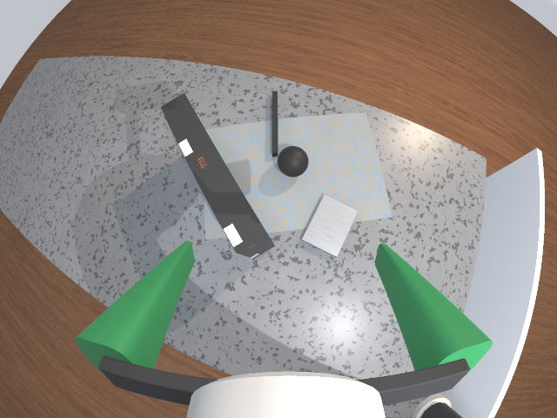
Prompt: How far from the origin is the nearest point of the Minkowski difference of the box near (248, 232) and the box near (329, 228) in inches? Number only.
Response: 1.9

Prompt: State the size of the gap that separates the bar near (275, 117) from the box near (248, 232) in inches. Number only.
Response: 3.4

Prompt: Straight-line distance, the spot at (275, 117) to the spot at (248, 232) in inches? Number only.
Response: 11.4

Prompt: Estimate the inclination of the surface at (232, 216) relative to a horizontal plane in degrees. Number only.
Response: 0

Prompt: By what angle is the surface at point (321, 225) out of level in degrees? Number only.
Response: 0

